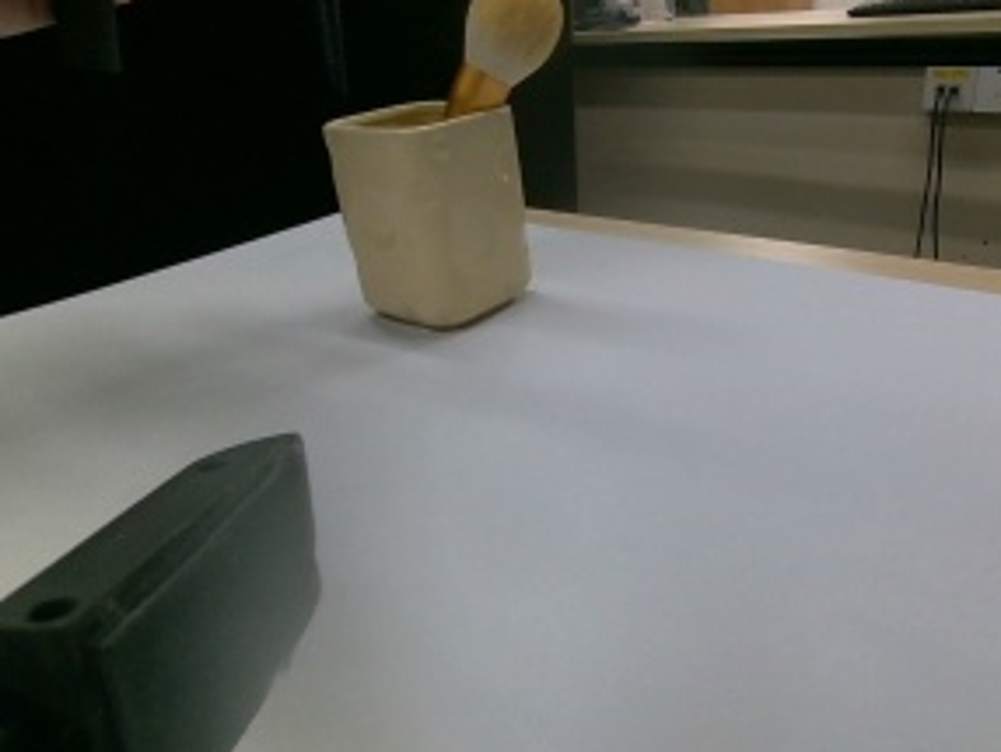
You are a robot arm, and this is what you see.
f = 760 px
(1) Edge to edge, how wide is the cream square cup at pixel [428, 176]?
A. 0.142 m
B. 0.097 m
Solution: B.
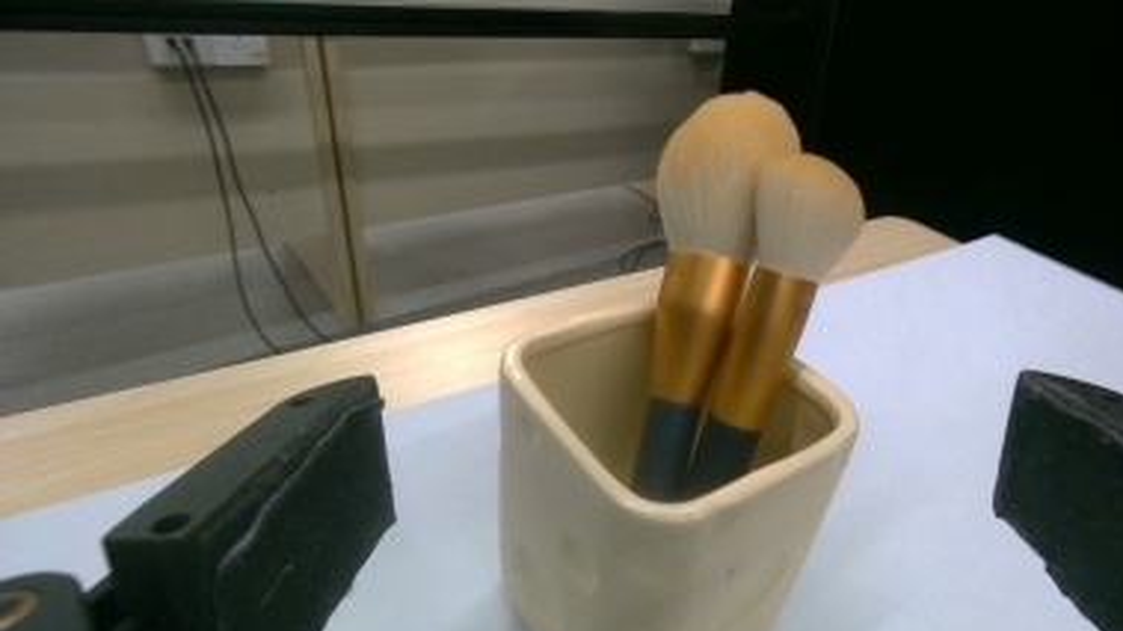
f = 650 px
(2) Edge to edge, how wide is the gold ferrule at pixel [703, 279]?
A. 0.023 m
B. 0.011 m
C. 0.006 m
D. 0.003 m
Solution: A.
